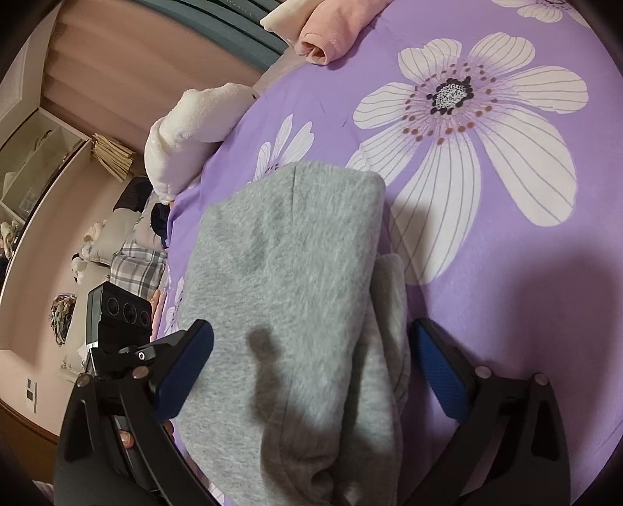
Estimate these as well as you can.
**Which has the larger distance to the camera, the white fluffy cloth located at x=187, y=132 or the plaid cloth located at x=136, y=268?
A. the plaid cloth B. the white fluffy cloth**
A

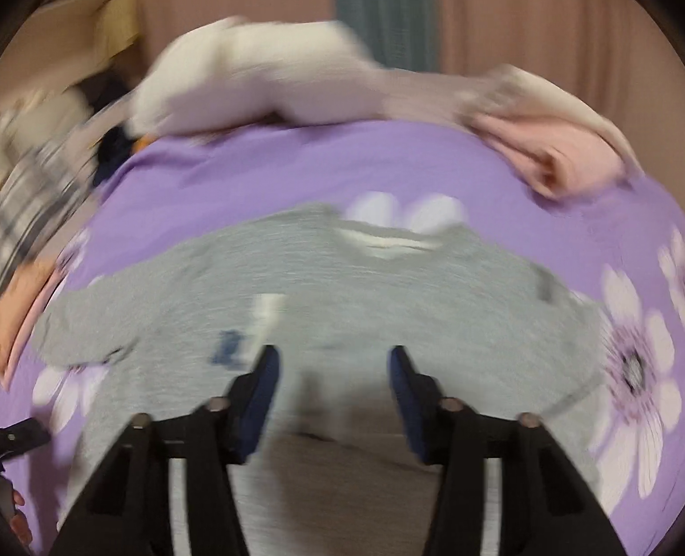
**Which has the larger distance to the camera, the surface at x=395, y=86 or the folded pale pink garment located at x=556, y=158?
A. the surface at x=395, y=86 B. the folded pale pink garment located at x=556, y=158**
A

